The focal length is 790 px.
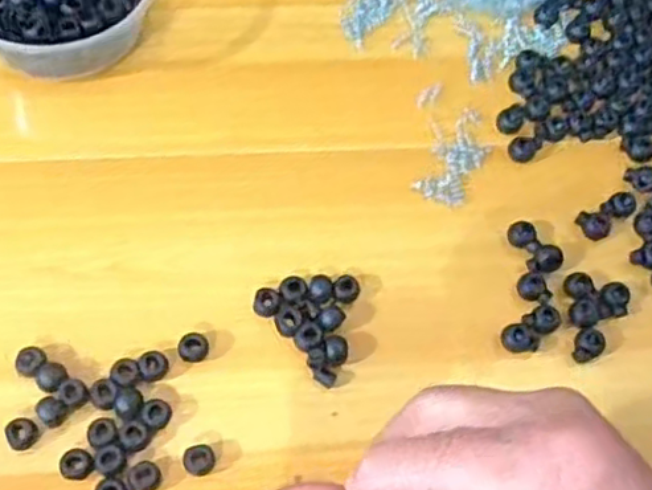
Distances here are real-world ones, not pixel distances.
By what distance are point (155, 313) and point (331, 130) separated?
171 mm

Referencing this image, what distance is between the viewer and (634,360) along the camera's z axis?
499 millimetres

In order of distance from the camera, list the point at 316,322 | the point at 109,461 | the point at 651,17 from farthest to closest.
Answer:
the point at 651,17 > the point at 316,322 > the point at 109,461

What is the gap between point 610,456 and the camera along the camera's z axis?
9.45 inches

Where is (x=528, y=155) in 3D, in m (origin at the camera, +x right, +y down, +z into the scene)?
(0.134, -0.058, 0.548)

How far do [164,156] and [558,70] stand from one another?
0.283 m

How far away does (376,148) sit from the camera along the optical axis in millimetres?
537

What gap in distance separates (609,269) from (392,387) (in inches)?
6.49

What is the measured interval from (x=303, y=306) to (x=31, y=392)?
166 mm

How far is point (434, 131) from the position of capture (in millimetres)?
549

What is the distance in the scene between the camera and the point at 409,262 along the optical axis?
1.666 ft

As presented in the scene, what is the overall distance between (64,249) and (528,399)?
0.321 m

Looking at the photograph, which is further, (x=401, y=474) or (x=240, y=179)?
(x=240, y=179)

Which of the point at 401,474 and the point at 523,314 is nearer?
the point at 401,474

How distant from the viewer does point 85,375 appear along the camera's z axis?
0.448m

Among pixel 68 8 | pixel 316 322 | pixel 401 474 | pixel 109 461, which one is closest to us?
pixel 401 474

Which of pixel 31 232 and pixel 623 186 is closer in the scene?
pixel 31 232

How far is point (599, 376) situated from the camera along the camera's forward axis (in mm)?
493

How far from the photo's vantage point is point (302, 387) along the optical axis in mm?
460

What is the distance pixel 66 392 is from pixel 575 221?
0.338 meters

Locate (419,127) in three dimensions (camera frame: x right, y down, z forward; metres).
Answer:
(0.062, -0.077, 0.549)

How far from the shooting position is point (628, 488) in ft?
0.782

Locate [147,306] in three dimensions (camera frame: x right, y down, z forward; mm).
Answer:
(-110, 38, 473)
